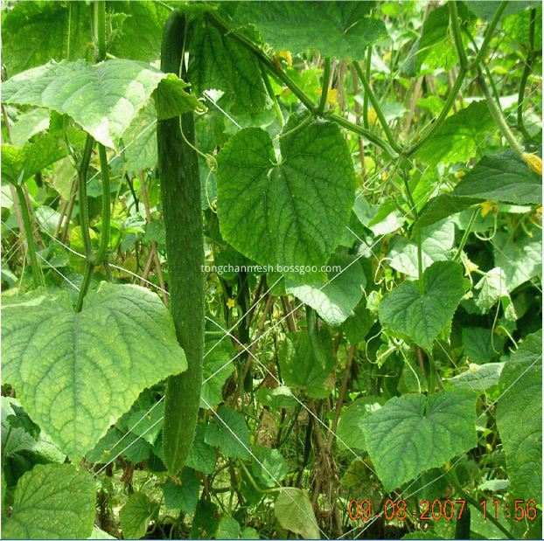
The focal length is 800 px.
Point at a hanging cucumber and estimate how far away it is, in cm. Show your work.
Location: (181, 259)
Endpoints: (174, 10), (177, 472)
Size in pixels = sqrt((177 - 174)^2 + (472 - 10)^2) = 462 px
True size ≈ 39.4 cm
Depth = focal length * true size / size in pixels = 800 * 39.4 / 462 = 68.2 cm
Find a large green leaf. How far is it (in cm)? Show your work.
Location: (285, 192)
Endpoints: (259, 262), (315, 119)
Size in pixels = sqrt((315 - 259)^2 + (262 - 119)^2) = 154 px
True size ≈ 13.5 cm
Depth = focal length * true size / size in pixels = 800 * 13.5 / 154 = 70.1 cm
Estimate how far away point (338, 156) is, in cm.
69.4
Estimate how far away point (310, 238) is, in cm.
69.2
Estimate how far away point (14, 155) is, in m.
0.765
